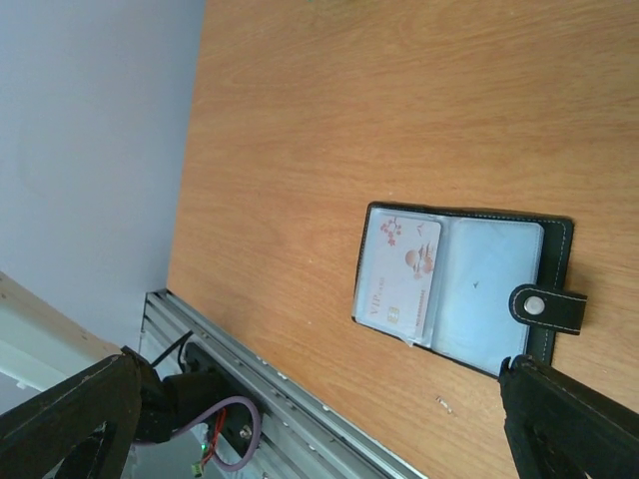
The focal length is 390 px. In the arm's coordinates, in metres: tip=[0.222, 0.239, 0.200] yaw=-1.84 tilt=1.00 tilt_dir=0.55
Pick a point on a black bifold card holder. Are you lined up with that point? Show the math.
Black bifold card holder: pixel (460, 283)
Going straight down, the gripper lands at: (560, 334)
Error right in the image ~ -0.063 m
Error up in the image ~ 0.028 m
Image right, in the arm's axes = (cos(yaw), sin(yaw)) = (cos(-1.84), sin(-1.84)) = (-0.266, -0.964)
Image up, in the arm's axes = (-sin(yaw), cos(yaw)) = (0.964, -0.266)
Move = error right * image right + error up * image up = -0.063 * (-0.266, -0.964) + 0.028 * (0.964, -0.266) = (0.044, 0.053) m
New position = tip + move = (0.222, 0.239) + (0.044, 0.053) = (0.266, 0.292) m
Distance to move = sqrt(0.044**2 + 0.053**2) = 0.069 m
Lined up (within 0.02 m)? 0.069 >= 0.02, so no
